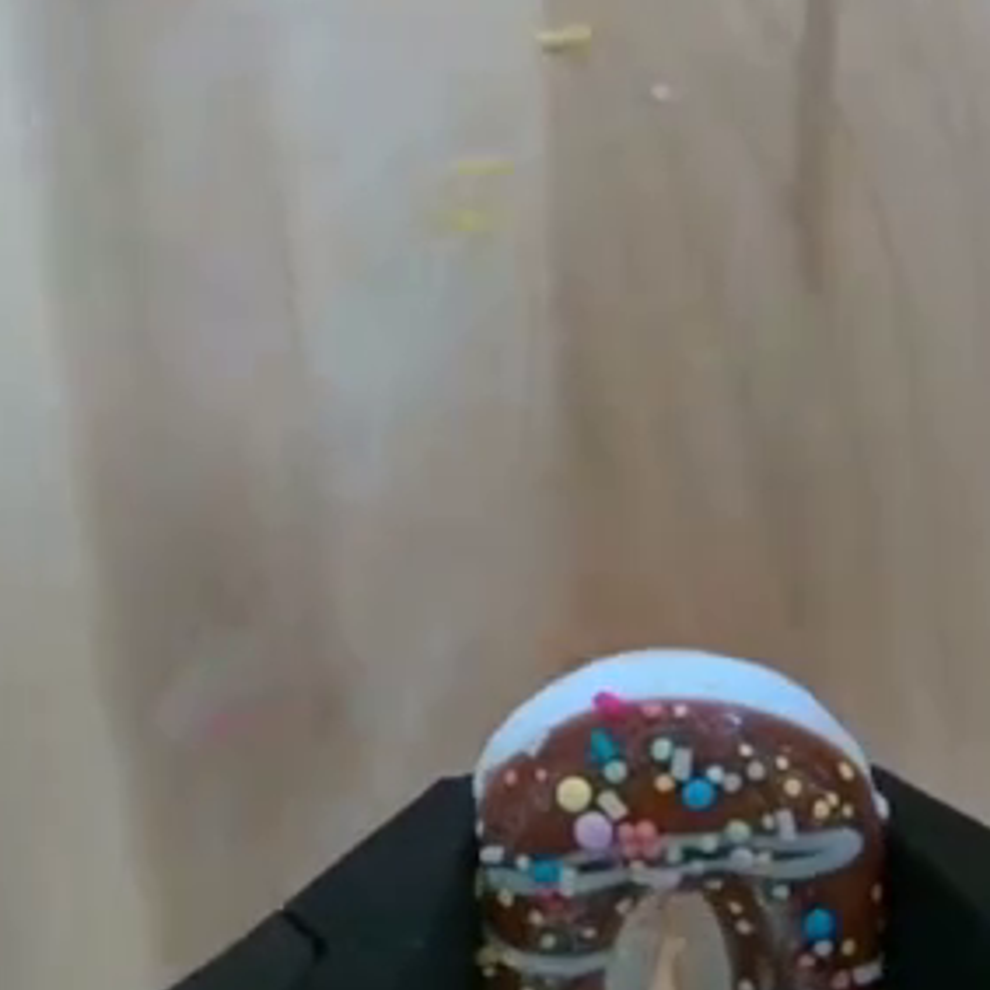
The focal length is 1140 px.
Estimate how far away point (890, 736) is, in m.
0.12
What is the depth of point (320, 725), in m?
0.12
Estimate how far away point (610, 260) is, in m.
0.10
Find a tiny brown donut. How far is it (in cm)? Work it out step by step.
Position in the image: (680, 820)
Opposite edges: (484, 934), (879, 934)
Size in pixels = 879 - 484 = 395 px
Real size: about 3.1 cm
Distance = focal length * real size / size in pixels = 1140 * 3.1 / 395 = 8.9 cm
